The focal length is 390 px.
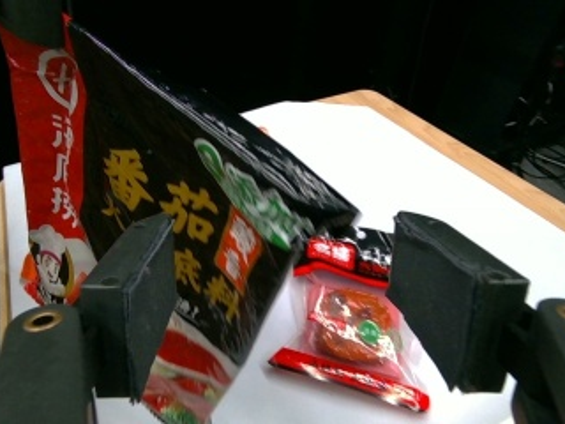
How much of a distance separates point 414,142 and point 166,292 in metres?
0.500

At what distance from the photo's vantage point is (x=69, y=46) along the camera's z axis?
13.0 cm

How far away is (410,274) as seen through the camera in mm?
93

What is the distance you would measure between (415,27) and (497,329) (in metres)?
1.521

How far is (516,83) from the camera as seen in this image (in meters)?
1.417

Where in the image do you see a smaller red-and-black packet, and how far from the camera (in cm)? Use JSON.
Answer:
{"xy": [352, 333], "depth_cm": 28.2}

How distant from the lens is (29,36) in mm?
125

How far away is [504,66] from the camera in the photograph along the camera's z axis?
1.402 m

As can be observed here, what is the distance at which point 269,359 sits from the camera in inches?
11.21

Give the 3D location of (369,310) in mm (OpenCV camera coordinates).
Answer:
(66, 75, 300)

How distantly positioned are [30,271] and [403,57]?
1.446 meters

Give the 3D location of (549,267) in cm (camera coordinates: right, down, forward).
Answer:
(24.6, 5.2, 37.4)

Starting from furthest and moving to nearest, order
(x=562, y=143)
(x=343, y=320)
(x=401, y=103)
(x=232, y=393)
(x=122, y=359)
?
1. (x=562, y=143)
2. (x=401, y=103)
3. (x=343, y=320)
4. (x=232, y=393)
5. (x=122, y=359)

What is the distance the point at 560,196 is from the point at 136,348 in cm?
185.1

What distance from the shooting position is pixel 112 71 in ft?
0.403

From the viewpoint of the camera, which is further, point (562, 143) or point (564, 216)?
point (562, 143)

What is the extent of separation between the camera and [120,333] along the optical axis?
0.213ft

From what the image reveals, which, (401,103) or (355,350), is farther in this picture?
(401,103)
